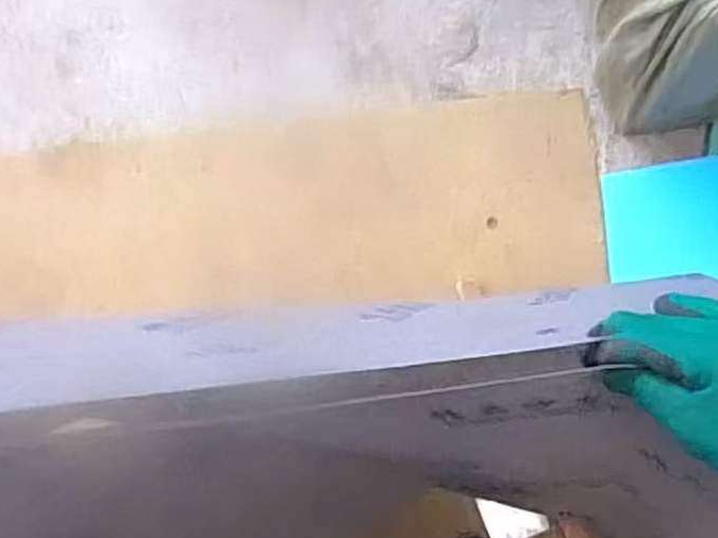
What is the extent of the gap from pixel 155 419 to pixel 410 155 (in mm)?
821

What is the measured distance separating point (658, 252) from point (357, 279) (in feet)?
1.840

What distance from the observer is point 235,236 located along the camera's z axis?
5.033 ft

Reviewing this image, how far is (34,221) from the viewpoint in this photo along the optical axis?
59.28 inches

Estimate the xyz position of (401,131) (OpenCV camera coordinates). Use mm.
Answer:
(88, -260, 1555)

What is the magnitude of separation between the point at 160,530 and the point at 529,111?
1.012 metres

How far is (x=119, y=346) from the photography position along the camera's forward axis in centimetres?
55.6

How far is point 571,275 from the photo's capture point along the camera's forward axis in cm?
147.7

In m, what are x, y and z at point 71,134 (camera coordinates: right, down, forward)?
(-0.512, -0.238, 1.534)

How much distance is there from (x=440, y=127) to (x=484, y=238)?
233 millimetres

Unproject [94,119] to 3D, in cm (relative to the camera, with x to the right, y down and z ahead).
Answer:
(-47.3, -26.6, 153.5)

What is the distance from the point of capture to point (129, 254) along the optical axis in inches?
59.02

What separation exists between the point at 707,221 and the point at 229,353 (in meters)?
1.143

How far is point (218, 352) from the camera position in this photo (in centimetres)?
52.0

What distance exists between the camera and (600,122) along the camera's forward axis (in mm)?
1497

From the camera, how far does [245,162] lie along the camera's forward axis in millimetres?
1539

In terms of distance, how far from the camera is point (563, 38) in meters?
1.526

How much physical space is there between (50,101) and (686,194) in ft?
3.843
